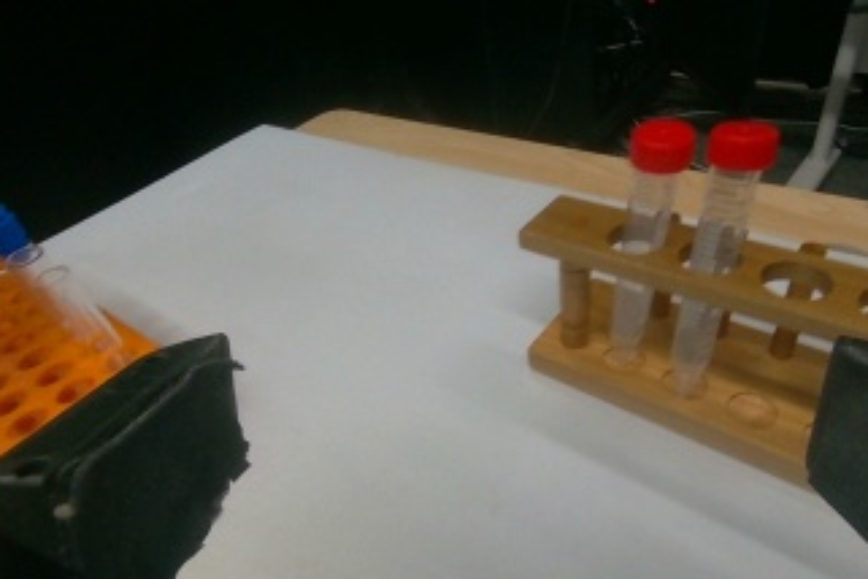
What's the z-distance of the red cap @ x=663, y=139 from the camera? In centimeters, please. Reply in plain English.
Looking through the camera, the red cap @ x=663, y=139 is about 19.7 cm away.

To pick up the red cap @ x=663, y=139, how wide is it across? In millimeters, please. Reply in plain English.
Side to side, the width of the red cap @ x=663, y=139 is about 20 mm.

